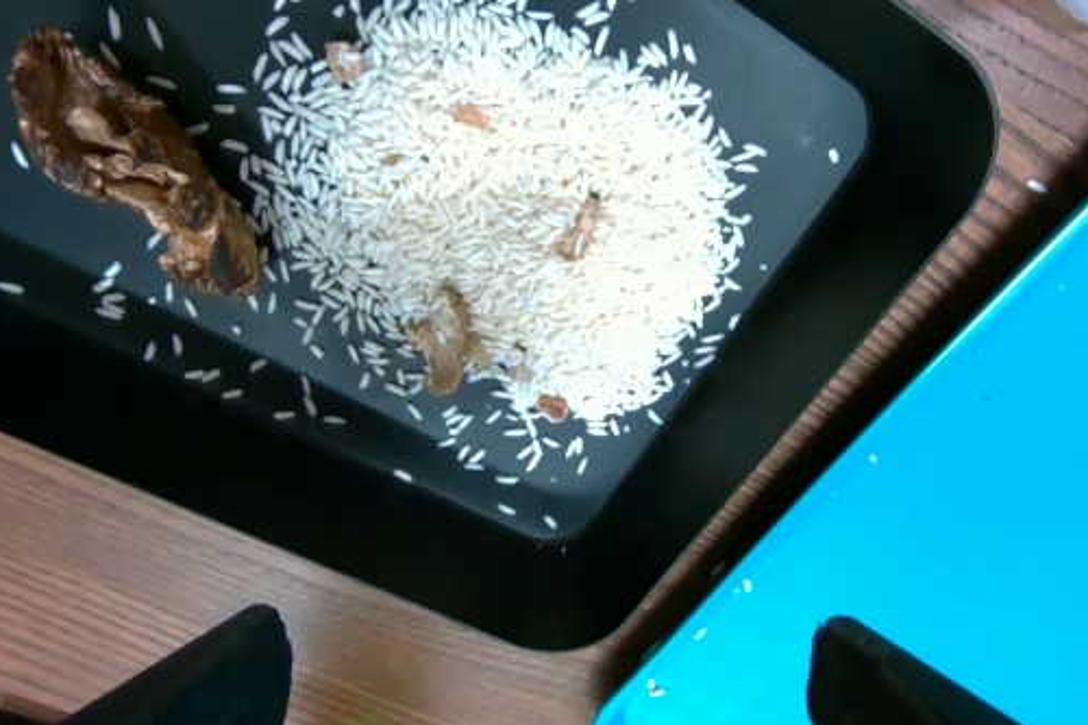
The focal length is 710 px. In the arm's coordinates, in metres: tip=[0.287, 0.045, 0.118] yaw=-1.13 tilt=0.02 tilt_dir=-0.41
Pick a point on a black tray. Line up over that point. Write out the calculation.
Black tray: at (11, 358)
Spot straight below the gripper: (545, 331)
Error right in the picture: about -0.147 m
Error up in the picture: about -0.004 m
Picture right, in the arm's axes = (cos(yaw), sin(yaw)) = (cos(-1.13), sin(-1.13)) = (0.427, -0.904)
Picture up, in the arm's axes = (-sin(yaw), cos(yaw)) = (0.904, 0.427)
Move = error right * picture right + error up * picture up = -0.147 * (0.427, -0.904) + (-0.004) * (0.904, 0.427) = (-0.066, 0.131) m
New position = tip + move = (0.287, 0.045) + (-0.066, 0.131) = (0.221, 0.176) m
Length of the move = sqrt((-0.066)^2 + 0.131^2) = 0.147 m
Lined up before the move (within 0.02 m)? 0.147 >= 0.02, so no
